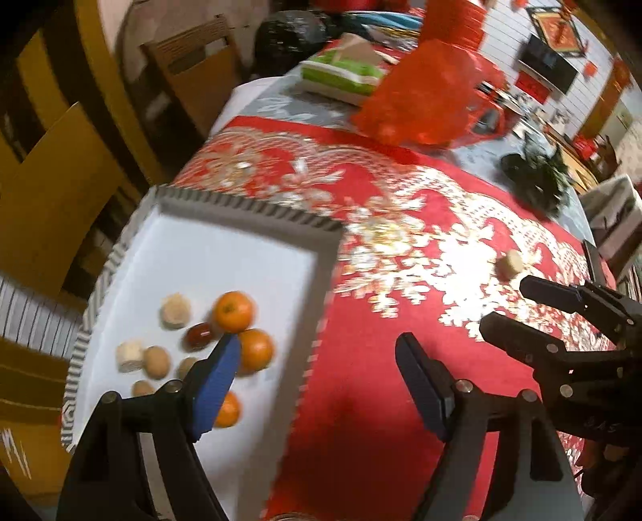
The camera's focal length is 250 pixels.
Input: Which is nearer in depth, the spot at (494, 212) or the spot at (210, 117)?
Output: spot at (494, 212)
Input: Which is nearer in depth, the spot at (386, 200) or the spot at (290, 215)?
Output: spot at (290, 215)
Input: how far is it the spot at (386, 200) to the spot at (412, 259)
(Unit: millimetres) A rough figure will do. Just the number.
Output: 78
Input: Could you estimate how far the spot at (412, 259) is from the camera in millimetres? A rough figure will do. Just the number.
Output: 239
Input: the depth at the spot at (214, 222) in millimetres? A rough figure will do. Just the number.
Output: 243
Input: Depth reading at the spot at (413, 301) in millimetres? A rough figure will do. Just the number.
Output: 221
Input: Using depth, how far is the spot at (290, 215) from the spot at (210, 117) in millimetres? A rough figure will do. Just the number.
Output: 660
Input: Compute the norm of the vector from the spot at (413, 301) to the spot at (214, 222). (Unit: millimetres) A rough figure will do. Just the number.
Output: 218
